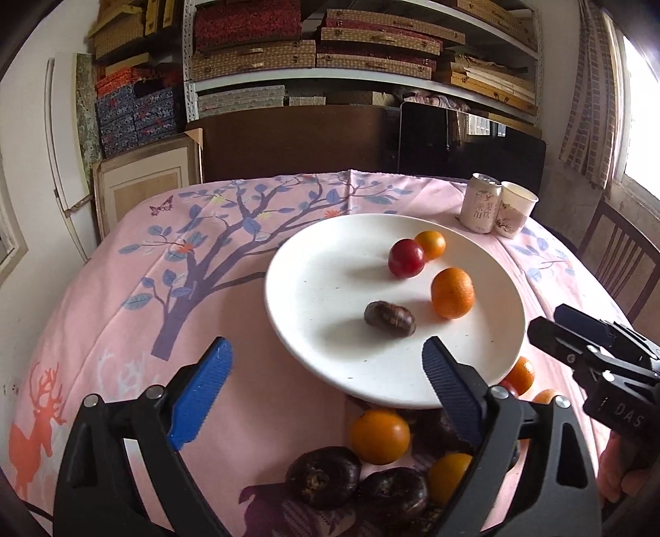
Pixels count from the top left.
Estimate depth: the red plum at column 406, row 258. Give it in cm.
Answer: Close to 25 cm.
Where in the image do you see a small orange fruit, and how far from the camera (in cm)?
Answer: column 430, row 245, 28 cm
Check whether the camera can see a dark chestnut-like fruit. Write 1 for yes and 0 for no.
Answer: 1
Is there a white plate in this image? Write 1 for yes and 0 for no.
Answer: 1
